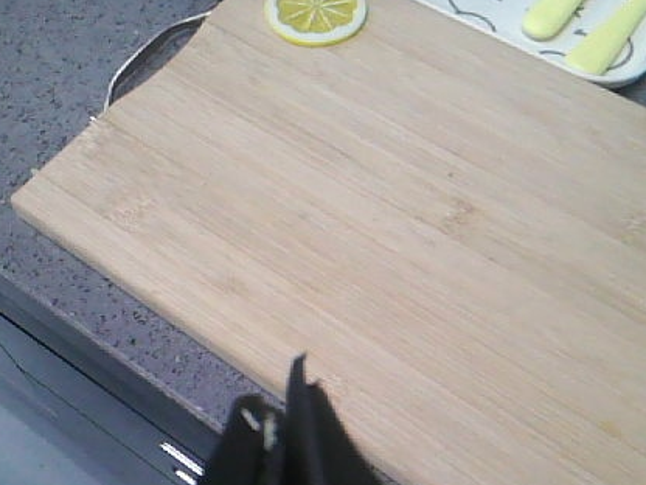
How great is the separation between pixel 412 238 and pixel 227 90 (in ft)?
0.429

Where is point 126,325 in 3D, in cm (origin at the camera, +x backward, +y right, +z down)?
(-35.5, -9.3, 3.9)

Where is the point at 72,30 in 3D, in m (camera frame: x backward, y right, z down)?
(-0.452, -0.151, -0.127)

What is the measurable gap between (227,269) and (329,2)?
18.2 centimetres

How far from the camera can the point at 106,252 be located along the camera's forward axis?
1.180 ft

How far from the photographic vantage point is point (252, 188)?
38.1 cm

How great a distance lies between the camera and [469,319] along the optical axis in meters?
0.350

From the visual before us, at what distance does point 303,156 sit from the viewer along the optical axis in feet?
1.289

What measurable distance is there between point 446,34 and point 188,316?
221mm

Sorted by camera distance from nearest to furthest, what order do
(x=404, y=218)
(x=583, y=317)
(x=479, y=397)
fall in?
1. (x=479, y=397)
2. (x=583, y=317)
3. (x=404, y=218)

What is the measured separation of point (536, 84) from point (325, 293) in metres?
0.172

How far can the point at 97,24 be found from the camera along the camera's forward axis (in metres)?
0.455

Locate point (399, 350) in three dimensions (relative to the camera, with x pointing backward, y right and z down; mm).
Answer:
(-341, 34, 48)

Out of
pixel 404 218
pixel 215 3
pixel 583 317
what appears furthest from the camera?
pixel 215 3

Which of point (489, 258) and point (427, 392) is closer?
point (427, 392)

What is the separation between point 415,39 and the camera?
1.436 ft

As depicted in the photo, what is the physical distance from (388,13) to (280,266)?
178mm

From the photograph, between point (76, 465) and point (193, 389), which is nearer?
point (193, 389)

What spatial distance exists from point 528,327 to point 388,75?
0.521 feet

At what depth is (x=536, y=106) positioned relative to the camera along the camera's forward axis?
0.416 meters

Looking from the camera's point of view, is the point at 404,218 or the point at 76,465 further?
the point at 76,465

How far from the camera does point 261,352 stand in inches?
13.30

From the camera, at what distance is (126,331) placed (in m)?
0.354
